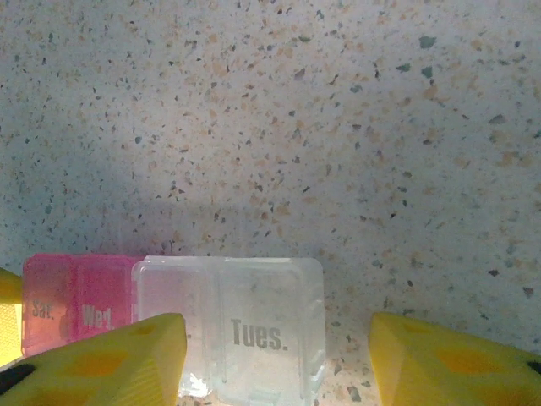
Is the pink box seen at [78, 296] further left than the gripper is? Yes
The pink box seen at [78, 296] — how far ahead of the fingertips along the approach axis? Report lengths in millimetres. Looks like 20 mm.
